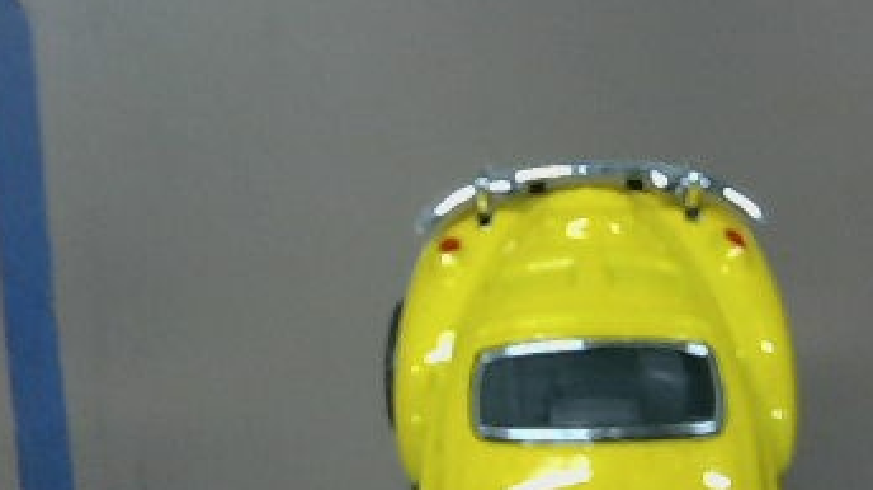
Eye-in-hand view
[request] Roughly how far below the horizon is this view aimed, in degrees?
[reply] 86°
